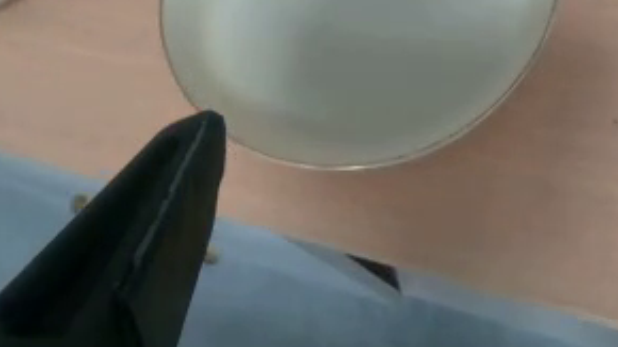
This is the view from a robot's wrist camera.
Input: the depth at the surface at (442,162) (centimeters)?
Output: It's 24.4cm away.
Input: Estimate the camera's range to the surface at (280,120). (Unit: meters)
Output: Estimated at 0.257m.
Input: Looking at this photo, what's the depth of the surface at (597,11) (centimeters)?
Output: The surface at (597,11) sits about 24.0cm away.
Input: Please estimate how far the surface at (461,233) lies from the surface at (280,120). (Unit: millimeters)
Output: Best guess: 76mm.
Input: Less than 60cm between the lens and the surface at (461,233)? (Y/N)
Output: Y.
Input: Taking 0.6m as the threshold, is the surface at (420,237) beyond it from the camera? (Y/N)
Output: N.
